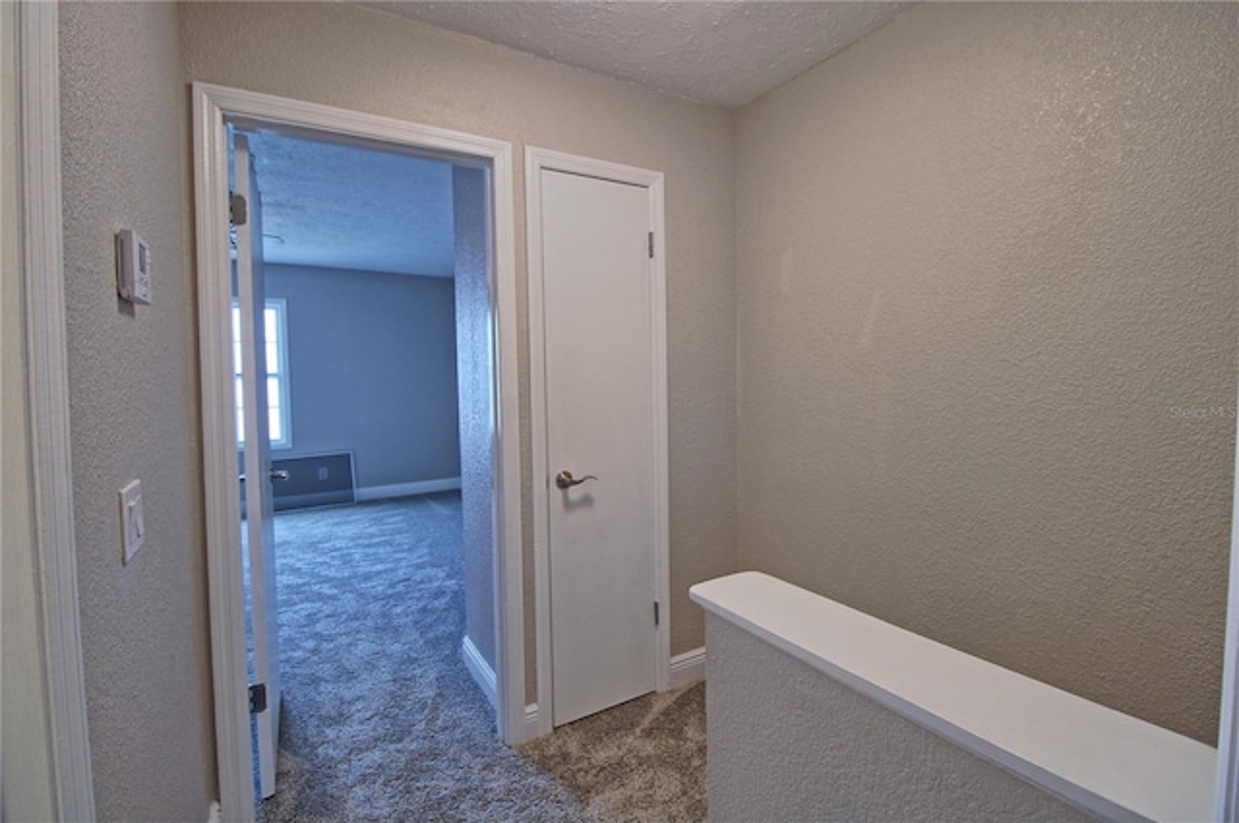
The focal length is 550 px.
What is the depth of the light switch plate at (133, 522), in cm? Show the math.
Endpoints: (130, 481), (134, 557)
Real span ≈ 12.2 cm
Span in pixels = √((134 - 130)² + (557 - 481)²) = 76 px
Depth = focal length × real span / span in pixels = 550 × 12.2 / 76 = 88.3 cm
